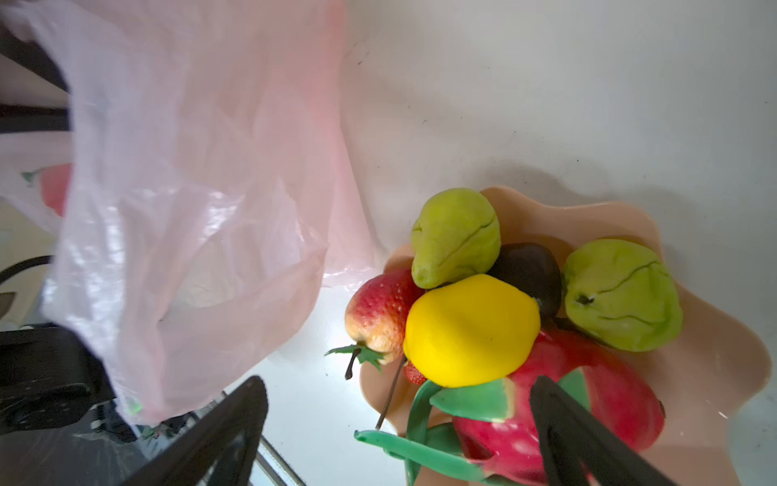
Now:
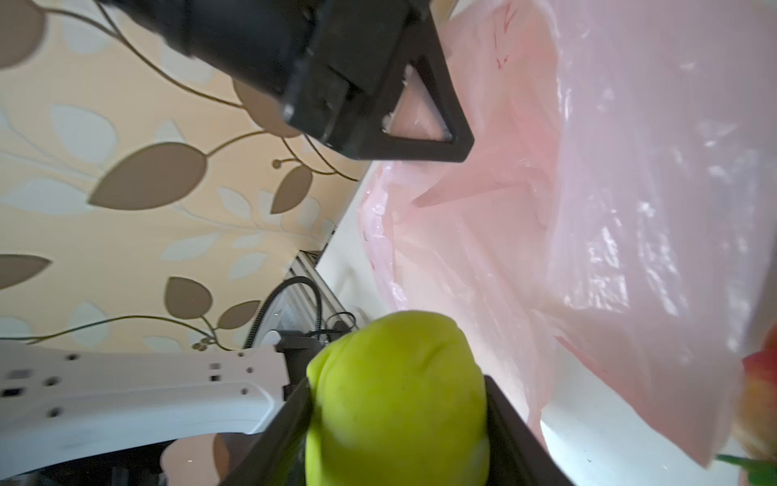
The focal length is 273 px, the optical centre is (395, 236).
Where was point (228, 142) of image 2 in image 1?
out of view
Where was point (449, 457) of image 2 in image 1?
moved
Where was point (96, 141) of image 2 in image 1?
out of view
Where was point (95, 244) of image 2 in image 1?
out of view
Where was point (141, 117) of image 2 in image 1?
out of view
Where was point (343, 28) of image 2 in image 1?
moved
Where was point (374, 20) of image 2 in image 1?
moved
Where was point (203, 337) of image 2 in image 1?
out of view
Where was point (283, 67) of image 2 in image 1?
moved
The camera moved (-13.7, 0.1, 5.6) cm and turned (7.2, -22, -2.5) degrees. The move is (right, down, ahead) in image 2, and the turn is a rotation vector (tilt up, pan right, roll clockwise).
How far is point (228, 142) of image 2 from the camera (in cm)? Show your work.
Same point in image 1: out of view, so can't triangulate
Depth by eye ≈ 45.5 cm
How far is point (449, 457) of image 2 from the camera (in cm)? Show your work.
Same point in image 1: it moved, so can't triangulate
Depth by eye ≈ 7.1 cm
